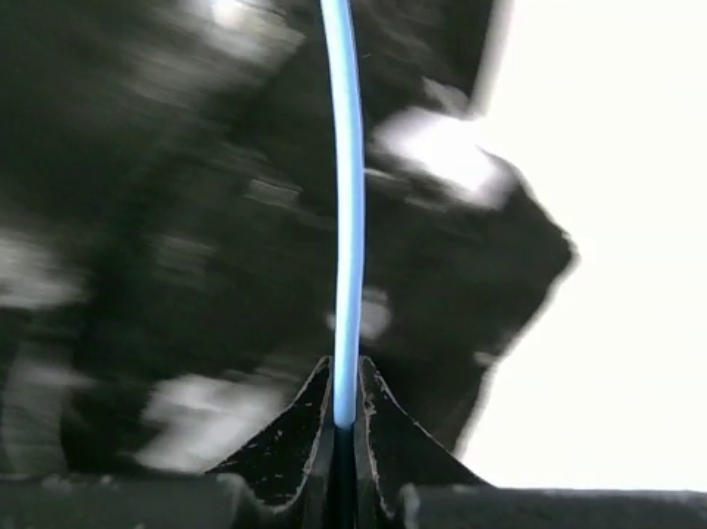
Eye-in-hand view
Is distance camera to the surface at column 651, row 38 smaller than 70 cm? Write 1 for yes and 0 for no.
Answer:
1
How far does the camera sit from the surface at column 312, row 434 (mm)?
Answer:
93 mm
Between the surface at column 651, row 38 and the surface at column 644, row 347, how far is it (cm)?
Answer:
25 cm
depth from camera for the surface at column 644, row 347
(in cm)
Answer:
40 cm
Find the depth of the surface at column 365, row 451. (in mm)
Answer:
87 mm
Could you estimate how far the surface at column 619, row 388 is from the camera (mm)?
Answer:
409 mm
